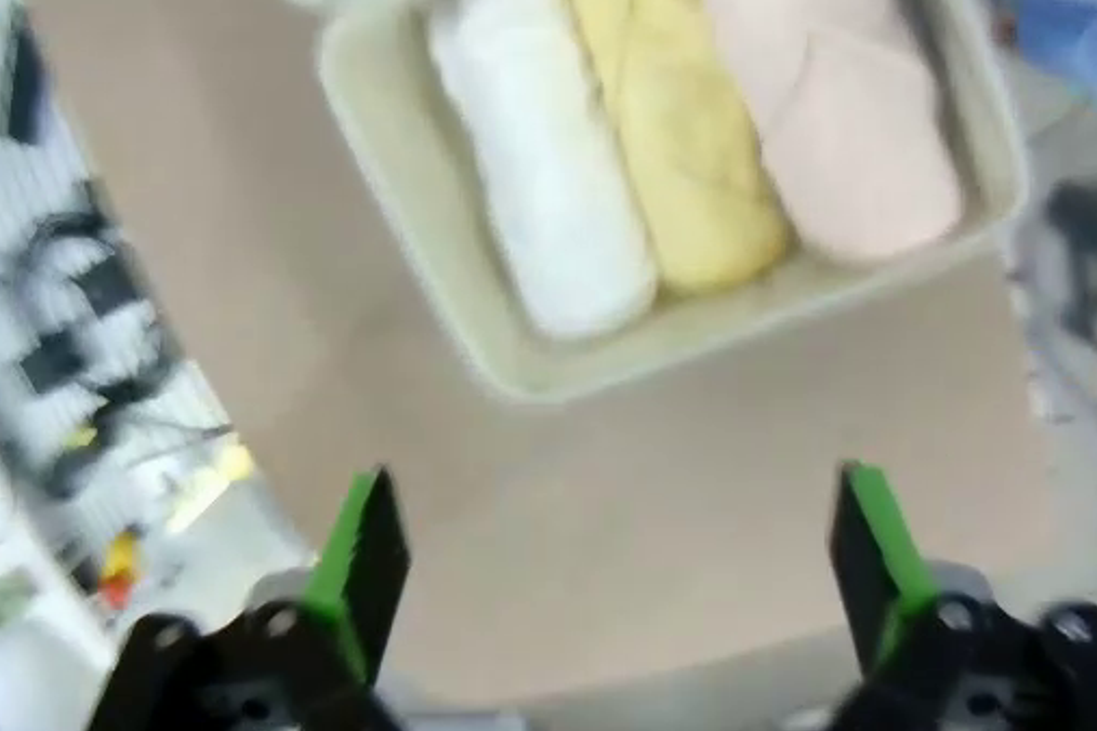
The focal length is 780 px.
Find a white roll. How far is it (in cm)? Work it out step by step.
Location: (539, 180)
Endpoints: (482, 177), (611, 132)
Size in the image = √((611 - 482)² + (177 - 132)²) = 137 px
Physical size ≈ 7.3 cm
Depth = focal length · physical size / size in the image = 780 · 7.3 / 137 = 41.6 cm
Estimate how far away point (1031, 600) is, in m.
1.723
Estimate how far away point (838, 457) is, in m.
0.537
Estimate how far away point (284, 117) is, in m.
0.498
